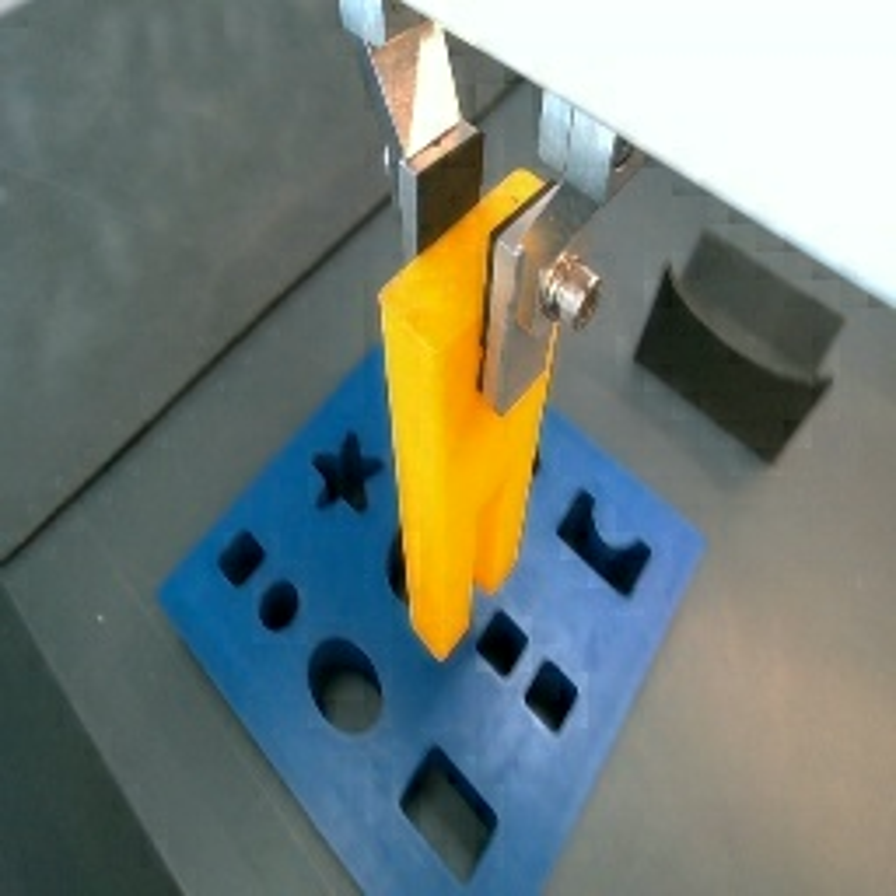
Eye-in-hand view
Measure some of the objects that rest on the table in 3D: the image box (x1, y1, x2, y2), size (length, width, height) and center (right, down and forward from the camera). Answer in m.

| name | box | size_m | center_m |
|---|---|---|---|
| black curved block | [637, 234, 844, 462] | [0.116, 0.104, 0.065] | [0.225, -0.068, 0.422] |

